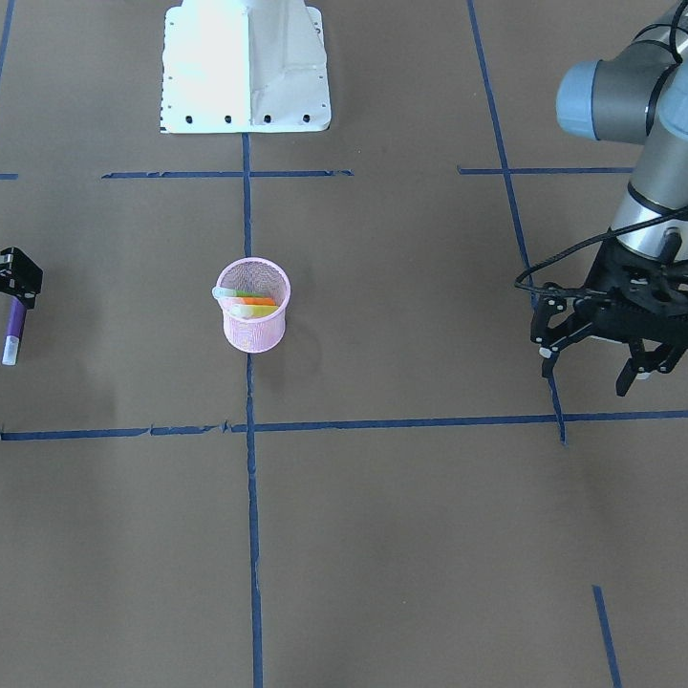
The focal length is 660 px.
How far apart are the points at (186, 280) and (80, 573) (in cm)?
39.9
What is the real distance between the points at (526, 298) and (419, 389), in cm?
21.4
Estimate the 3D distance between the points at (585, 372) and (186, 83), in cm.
74.0
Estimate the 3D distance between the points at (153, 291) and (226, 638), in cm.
45.6
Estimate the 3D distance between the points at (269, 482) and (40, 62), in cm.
78.0
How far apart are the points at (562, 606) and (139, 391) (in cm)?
56.9
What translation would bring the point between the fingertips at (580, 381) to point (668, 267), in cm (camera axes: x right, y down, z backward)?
2.4, -10.6, 12.2
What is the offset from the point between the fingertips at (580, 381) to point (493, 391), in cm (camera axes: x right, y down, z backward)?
-4.0, 2.1, -17.3
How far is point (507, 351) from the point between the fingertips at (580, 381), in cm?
19.5
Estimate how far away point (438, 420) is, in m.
0.85
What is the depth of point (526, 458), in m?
0.84
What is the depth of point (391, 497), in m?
0.81
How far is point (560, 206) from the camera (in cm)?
99.7
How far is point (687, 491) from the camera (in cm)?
82.0
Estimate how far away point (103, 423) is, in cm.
82.6
